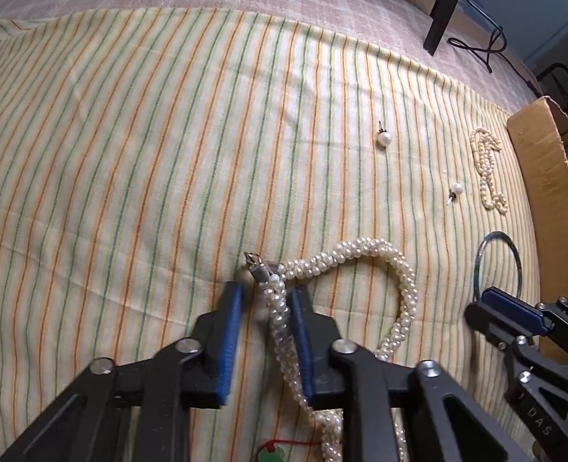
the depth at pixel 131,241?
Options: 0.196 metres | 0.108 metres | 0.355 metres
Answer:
0.108 metres
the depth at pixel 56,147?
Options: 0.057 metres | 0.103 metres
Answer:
0.103 metres
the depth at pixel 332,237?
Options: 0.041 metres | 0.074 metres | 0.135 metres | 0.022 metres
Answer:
0.135 metres
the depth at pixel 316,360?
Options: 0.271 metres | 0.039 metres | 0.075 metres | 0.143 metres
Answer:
0.075 metres
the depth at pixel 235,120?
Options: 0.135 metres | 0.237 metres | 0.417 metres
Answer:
0.135 metres
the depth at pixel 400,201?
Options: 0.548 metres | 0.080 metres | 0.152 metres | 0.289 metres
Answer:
0.152 metres
